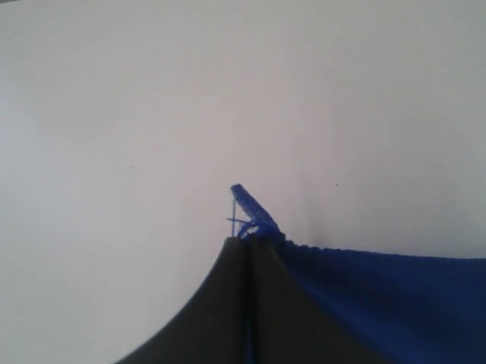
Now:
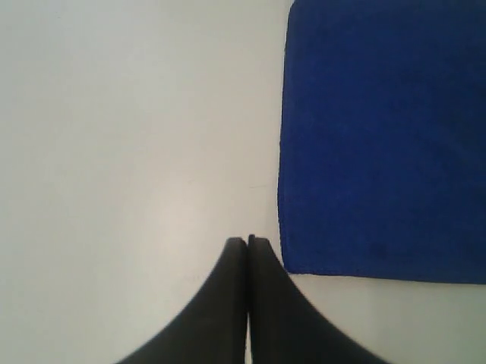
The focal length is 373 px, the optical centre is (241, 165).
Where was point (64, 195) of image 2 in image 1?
out of view
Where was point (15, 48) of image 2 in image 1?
out of view
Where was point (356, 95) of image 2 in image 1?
out of view
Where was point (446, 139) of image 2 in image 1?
out of view
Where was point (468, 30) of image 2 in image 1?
out of view
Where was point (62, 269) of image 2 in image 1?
out of view
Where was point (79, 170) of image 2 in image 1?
out of view
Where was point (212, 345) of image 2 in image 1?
on the gripper
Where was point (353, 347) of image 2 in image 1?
on the gripper
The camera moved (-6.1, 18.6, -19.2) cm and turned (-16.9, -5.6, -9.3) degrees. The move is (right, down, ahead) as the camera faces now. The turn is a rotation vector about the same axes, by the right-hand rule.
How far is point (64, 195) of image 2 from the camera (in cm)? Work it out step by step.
Same point in image 1: out of view, so can't triangulate
Depth by eye: about 36.1 cm
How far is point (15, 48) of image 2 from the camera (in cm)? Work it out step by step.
Same point in image 1: out of view, so can't triangulate
Depth by eye: about 43.2 cm
